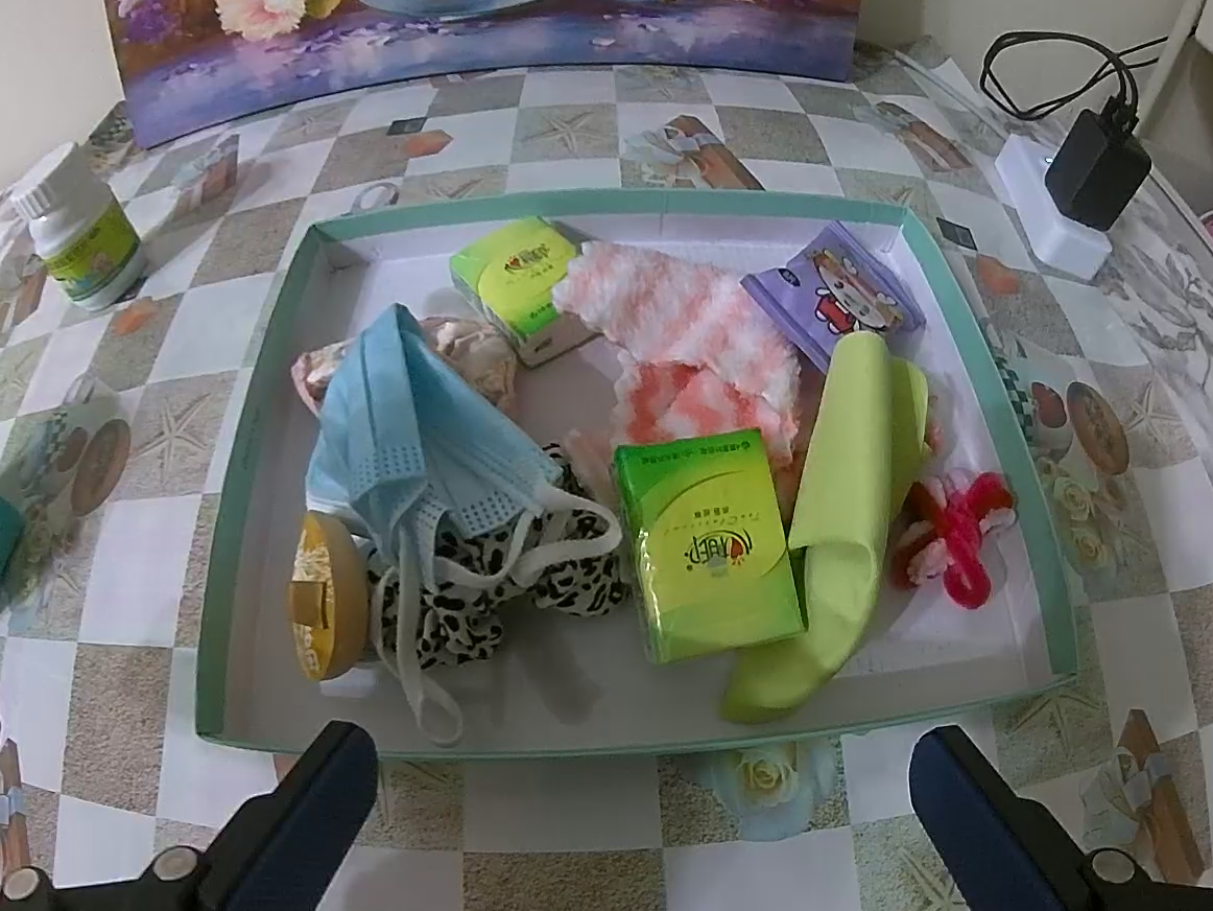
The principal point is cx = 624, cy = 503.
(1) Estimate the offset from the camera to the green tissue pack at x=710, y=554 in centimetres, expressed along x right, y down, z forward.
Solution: 2.1, 0.4, 18.2
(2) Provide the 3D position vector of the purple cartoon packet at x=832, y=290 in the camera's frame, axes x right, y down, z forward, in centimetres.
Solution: 7.1, -9.0, 21.4
